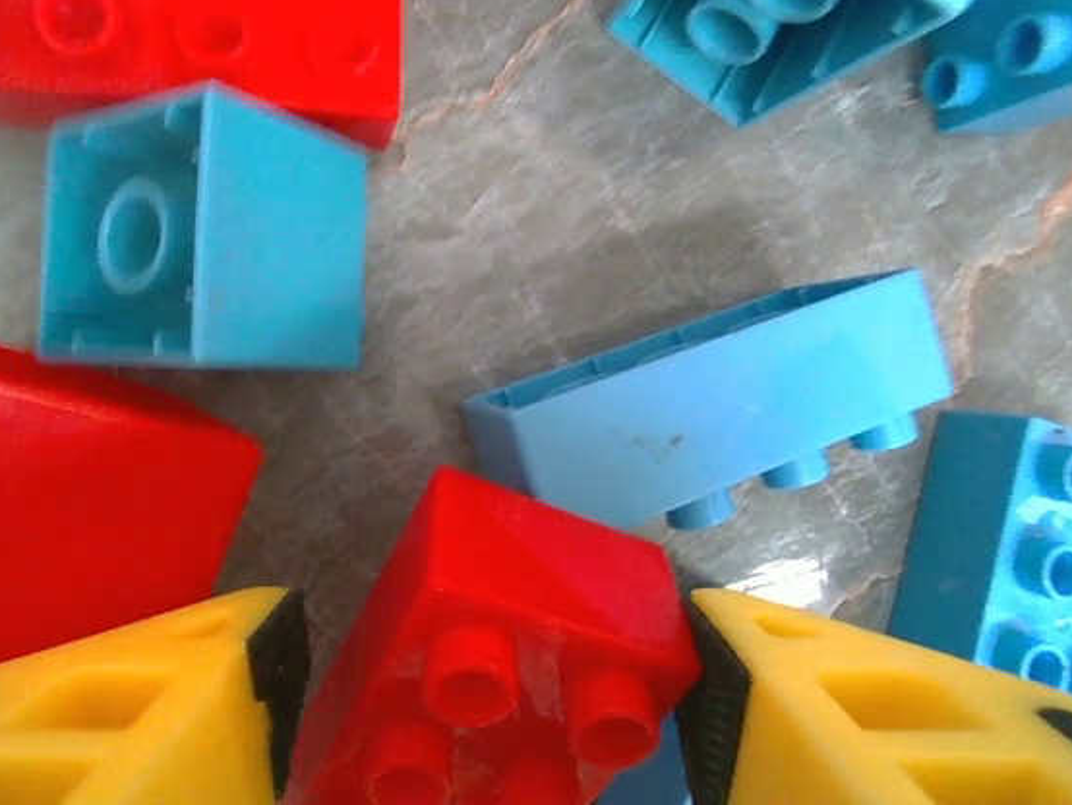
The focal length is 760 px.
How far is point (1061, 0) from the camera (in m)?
0.118
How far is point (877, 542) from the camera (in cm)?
14.0
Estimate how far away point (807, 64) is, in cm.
11.6
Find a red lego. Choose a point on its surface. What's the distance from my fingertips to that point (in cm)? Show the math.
Where the fingertips would meet: pixel (489, 624), depth ≈ 9.4 cm
Red lego: pixel (519, 631), depth ≈ 7.6 cm
Forward = object depth - fingertip depth = 7.6 - 9.4 = -1.8 cm
Right of the fingertips ≈ 0.3 cm
Down from the fingertips ≈ -0.6 cm
Distance = √(forward² + right² + down²) = √((-1.8)² + 0.3² + (-0.6)²) = 1.9 cm
